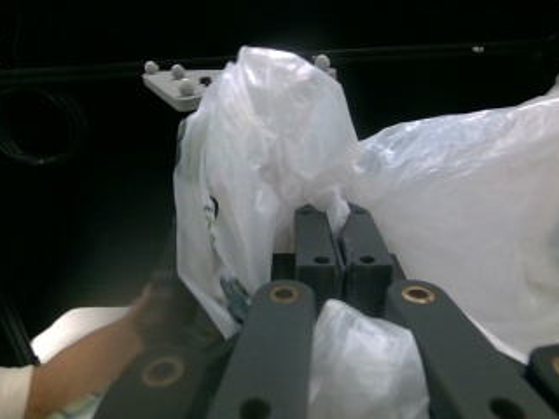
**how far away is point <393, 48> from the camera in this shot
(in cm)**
Approximately 122.4 centimetres

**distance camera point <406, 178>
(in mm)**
Approximately 147 millimetres

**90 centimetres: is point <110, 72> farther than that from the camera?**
Yes

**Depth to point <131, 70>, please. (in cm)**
Approximately 112.2 centimetres

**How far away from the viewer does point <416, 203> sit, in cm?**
Approximately 14.5 centimetres

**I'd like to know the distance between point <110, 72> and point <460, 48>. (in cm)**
Approximately 111.7 centimetres

